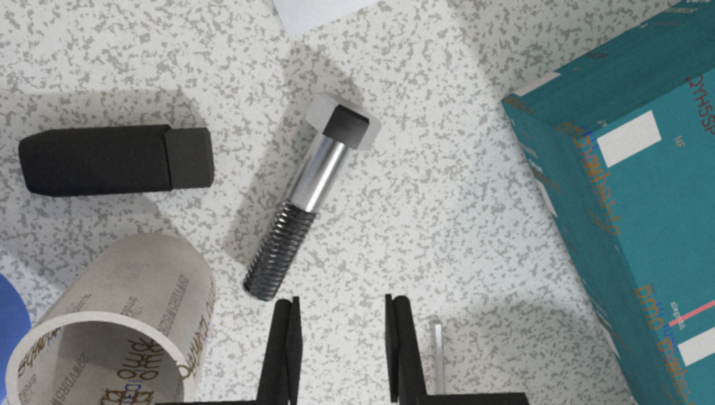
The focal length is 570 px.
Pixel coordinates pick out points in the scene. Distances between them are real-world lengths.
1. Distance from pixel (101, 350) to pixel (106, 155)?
6 cm
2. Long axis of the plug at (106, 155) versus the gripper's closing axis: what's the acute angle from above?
0 deg
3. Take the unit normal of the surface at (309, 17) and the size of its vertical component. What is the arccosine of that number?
16 deg
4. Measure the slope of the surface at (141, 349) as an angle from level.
86 deg
